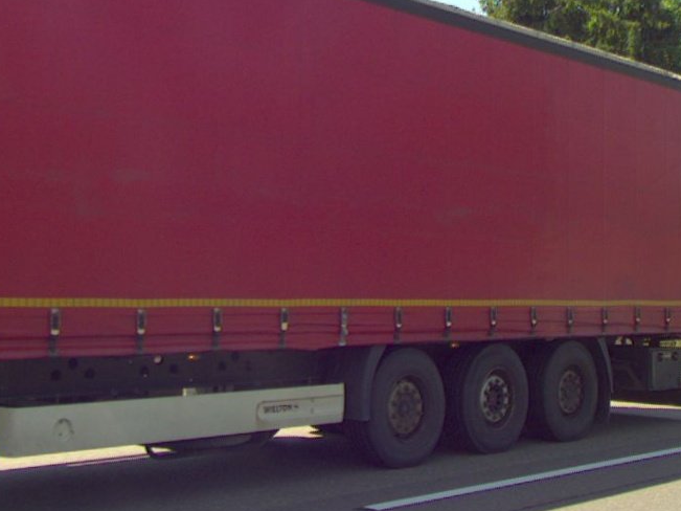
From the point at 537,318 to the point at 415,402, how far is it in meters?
1.81

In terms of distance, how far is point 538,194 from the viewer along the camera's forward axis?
34.1 feet

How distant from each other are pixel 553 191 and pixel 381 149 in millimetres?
2552

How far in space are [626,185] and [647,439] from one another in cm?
265

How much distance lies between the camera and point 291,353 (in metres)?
8.69

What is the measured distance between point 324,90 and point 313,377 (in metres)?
2.27

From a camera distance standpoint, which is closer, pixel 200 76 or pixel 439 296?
pixel 200 76

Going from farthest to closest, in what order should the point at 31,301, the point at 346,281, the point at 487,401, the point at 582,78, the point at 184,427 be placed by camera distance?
the point at 582,78
the point at 487,401
the point at 346,281
the point at 184,427
the point at 31,301

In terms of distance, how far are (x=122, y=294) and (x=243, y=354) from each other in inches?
65.5

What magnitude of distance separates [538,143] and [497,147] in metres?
0.70

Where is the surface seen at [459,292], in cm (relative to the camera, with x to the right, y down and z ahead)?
(106, 32, 950)

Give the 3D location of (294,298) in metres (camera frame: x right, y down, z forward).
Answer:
(-0.37, 0.32, 8.00)

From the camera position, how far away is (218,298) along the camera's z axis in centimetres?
746

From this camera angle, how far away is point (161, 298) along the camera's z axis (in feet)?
23.3

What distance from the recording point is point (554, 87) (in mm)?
10620

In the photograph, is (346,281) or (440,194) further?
(440,194)

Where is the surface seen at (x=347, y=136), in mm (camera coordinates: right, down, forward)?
(47, -922, 8484)

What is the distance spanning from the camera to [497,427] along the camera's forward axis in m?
9.97

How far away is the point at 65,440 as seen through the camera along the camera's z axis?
22.0 feet

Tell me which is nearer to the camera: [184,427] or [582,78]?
[184,427]

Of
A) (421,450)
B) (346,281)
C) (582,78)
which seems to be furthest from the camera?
(582,78)

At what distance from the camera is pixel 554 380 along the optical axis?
35.5ft

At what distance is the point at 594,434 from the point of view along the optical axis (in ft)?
36.6
